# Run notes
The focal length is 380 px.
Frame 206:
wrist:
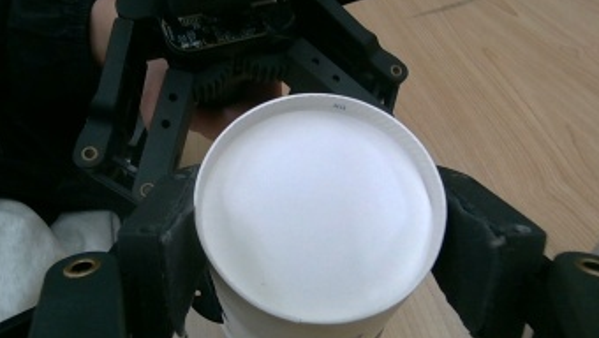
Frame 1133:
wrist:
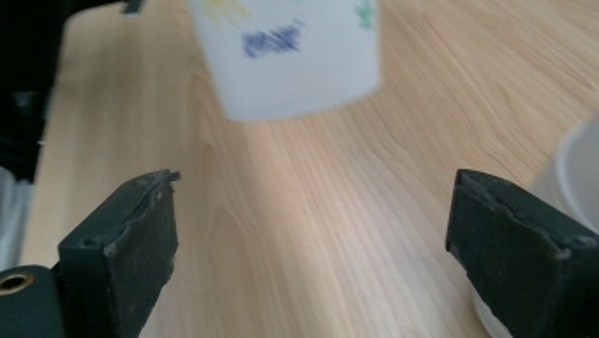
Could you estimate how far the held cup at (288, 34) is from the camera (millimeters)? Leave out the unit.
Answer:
98
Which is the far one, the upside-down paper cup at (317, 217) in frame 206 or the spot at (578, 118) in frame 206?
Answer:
spot at (578, 118) in frame 206
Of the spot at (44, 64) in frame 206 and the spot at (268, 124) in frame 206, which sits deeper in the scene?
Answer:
spot at (44, 64) in frame 206
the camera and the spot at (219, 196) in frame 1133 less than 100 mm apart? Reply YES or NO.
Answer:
NO
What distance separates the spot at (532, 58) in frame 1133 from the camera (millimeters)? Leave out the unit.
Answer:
317
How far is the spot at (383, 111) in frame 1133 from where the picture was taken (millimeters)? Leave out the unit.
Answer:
289
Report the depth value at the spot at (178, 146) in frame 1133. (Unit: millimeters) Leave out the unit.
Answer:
278
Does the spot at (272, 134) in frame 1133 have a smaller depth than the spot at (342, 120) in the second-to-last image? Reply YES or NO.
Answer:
NO
